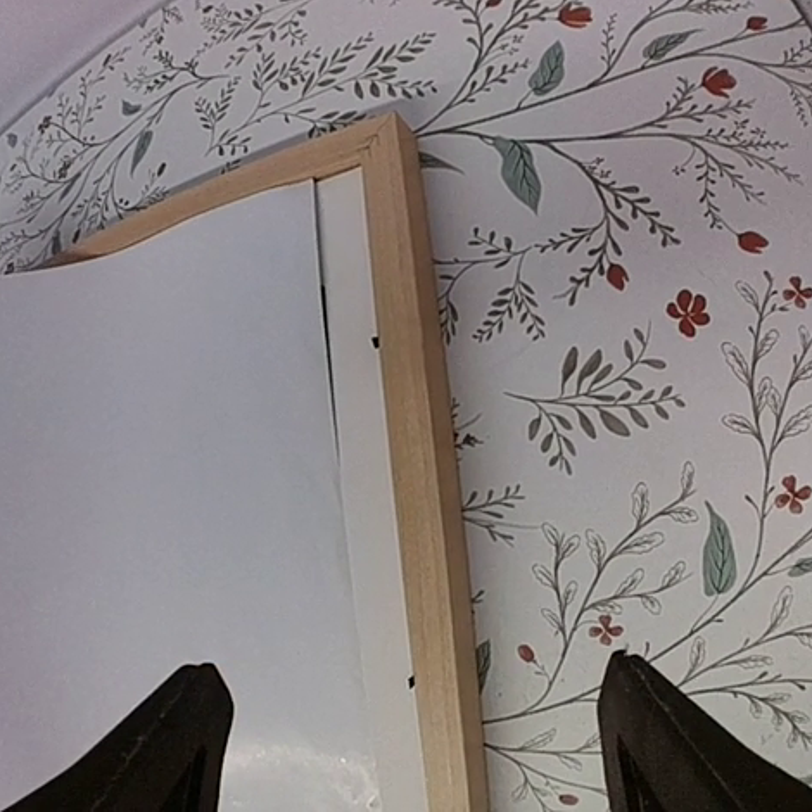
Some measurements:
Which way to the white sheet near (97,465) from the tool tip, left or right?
For the white sheet near (97,465), it's left.
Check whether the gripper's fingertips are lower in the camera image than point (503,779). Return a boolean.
False.
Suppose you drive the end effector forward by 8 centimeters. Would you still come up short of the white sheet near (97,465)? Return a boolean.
True
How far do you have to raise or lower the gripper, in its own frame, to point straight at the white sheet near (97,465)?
Go 6.9 centimeters down.
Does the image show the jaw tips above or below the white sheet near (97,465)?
The jaw tips appear below the white sheet near (97,465) in the image.
